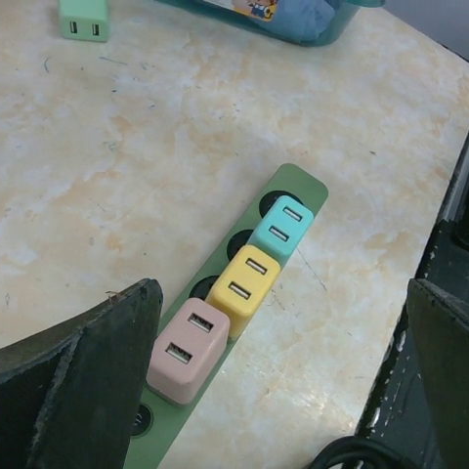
Query: To get my fingers lined up with the green plug at (87, 24), which way and how far do I move sideways? Roughly is fine. Tell me briefly.
Result: Approximately 17 centimeters to the left.
Query: how far forward along the tool axis is the yellow plug at (248, 277) relative to the finger tips
Roughly is fine. Tell me briefly.
Result: It's 5 centimeters.
Query: Should the end effector go left or right so it's aligned with the yellow plug at (248, 277)? Tell me briefly.
Result: Should be left.
Query: What's the approach distance from the fingertips to the green plug at (87, 24)? Roughly is fine. Tell me briefly.
Result: Roughly 30 centimeters ahead of the tips.
